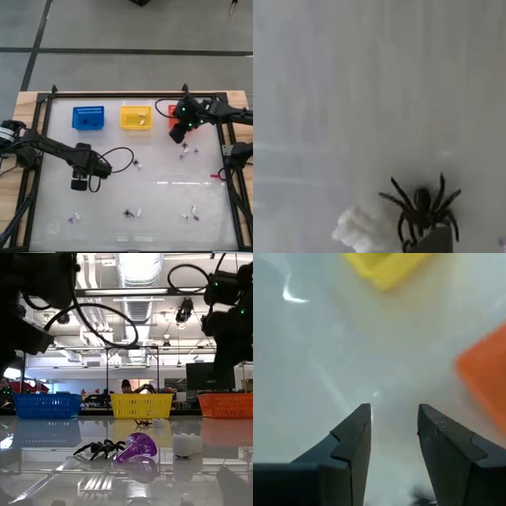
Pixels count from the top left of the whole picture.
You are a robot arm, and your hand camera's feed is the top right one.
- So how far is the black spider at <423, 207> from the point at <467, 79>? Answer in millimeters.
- About 52 mm.
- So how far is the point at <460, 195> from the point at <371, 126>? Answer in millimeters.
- About 40 mm.
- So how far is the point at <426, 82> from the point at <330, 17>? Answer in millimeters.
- About 34 mm.
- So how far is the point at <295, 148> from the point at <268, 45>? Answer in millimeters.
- About 38 mm.
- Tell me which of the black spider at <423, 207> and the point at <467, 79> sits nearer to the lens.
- The point at <467, 79> is closer to the camera.
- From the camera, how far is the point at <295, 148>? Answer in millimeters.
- Depth: 168 mm.
